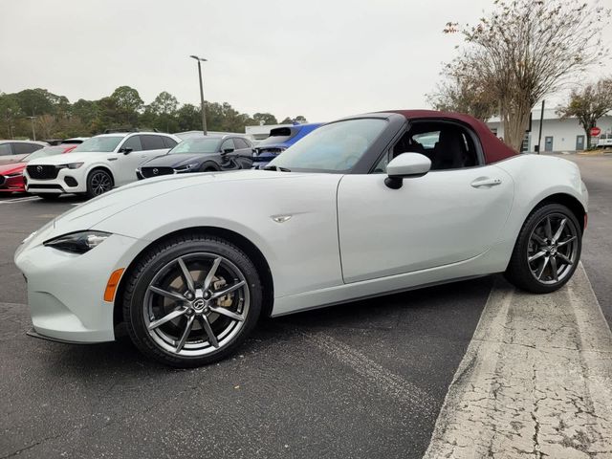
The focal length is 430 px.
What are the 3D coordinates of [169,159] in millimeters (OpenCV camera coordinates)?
(-2998, -1546, 9516)

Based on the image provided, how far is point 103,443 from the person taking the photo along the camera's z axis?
5.84ft

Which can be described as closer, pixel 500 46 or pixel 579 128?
pixel 500 46

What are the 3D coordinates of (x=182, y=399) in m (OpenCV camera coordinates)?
(-0.60, 0.82, 2.08)

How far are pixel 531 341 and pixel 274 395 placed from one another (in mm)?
1605

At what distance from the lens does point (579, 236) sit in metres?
3.45

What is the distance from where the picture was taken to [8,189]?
1127 cm

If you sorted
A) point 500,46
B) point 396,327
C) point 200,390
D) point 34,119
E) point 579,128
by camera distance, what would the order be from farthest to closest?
point 34,119 → point 579,128 → point 500,46 → point 396,327 → point 200,390

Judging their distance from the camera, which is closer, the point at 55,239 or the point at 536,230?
the point at 55,239

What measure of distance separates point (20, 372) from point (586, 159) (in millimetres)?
33743

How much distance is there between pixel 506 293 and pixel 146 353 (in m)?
2.73

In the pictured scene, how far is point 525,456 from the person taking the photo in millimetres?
1666

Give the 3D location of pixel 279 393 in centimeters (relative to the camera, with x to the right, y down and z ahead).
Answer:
(-13, 80, 212)

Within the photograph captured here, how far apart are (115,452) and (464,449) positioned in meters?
1.39

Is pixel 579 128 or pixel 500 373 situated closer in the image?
pixel 500 373

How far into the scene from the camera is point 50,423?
1911 millimetres

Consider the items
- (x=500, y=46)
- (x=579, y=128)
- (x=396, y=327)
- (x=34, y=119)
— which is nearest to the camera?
(x=396, y=327)

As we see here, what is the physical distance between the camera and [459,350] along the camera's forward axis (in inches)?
99.1

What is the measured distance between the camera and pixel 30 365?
2.43 m

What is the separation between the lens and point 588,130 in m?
46.6

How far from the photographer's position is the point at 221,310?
7.75ft

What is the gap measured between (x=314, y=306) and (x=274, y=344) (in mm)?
337

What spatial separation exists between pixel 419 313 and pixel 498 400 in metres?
1.05
